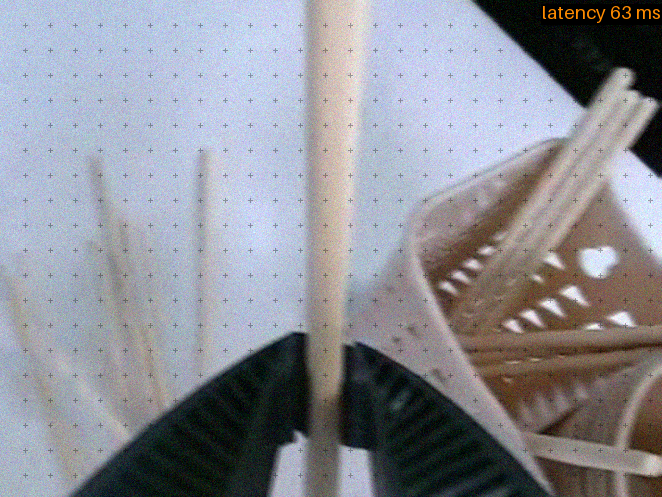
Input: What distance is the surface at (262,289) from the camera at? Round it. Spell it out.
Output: thirty-five centimetres
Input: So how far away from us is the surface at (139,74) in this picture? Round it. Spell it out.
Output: thirty-eight centimetres
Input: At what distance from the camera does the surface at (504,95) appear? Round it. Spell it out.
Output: forty-three centimetres
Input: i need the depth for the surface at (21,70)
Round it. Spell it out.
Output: thirty-seven centimetres
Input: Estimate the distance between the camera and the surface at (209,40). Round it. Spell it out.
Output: forty centimetres
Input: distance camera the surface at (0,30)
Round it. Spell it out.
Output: thirty-seven centimetres
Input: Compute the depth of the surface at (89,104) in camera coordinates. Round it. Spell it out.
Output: thirty-seven centimetres
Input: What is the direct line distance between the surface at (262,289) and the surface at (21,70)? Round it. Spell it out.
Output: seventeen centimetres
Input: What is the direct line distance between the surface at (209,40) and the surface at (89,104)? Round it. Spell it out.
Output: eight centimetres
